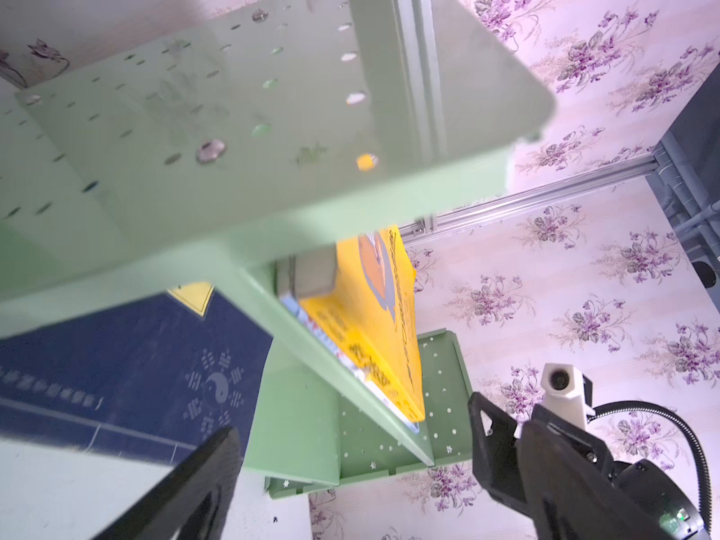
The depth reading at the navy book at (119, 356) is 174mm.
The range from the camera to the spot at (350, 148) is 75mm.
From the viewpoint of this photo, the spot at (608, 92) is 515mm away.
